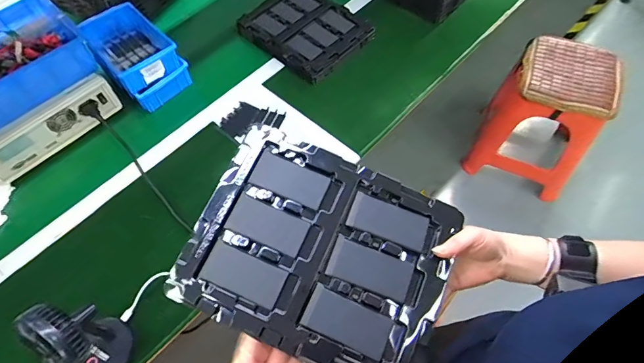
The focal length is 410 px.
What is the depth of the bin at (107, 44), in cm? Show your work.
Edge pixels: (101, 12), (162, 78)
Real size ≈ 20.4 cm
Size in the image = sqrt((162 - 101)^2 + (78 - 12)^2) = 90 px
Depth = focal length * real size / size in the image = 410 * 20.4 / 90 = 92.9 cm
